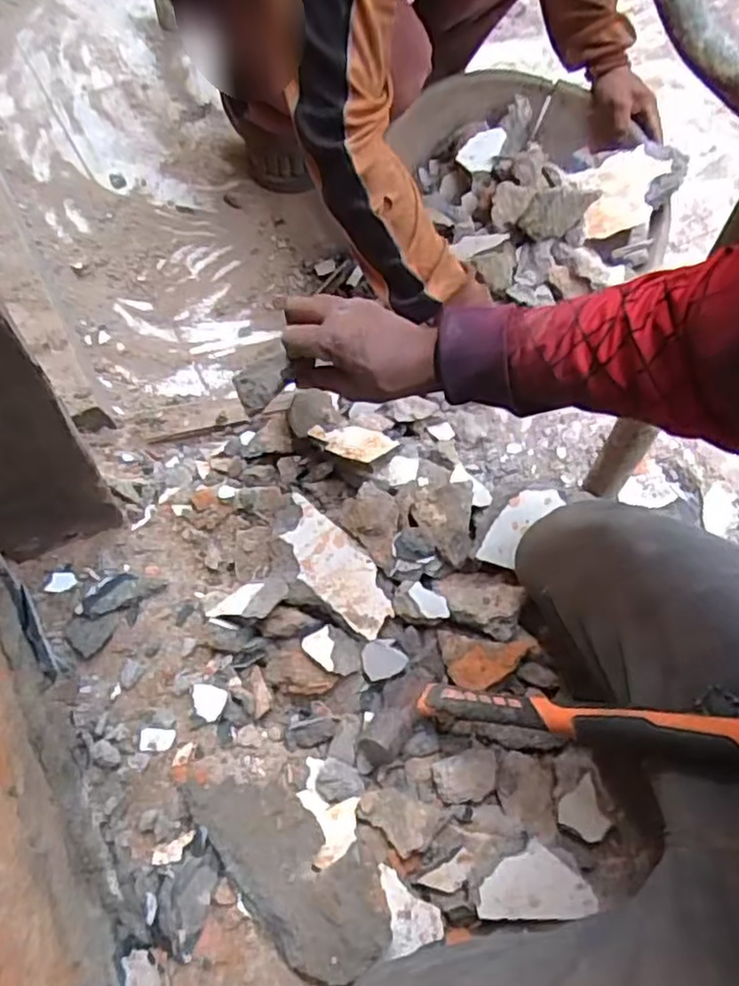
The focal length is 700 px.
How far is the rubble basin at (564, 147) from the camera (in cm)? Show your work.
Edges: (391, 124), (668, 238)
Actual size ≈ 40.6 cm
Apparent size = √((668 - 391)² + (238 - 124)²) = 300 px
Depth = focal length × actual size / apparent size = 700 × 40.6 / 300 = 94.7 cm
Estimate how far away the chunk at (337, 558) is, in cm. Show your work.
Edges: (281, 534), (381, 629)
Actual size ≈ 14.4 cm
Apparent size = √((381 - 281)² + (629 - 534)²) = 138 px
Depth = focal length × actual size / apparent size = 700 × 14.4 / 138 = 73.0 cm
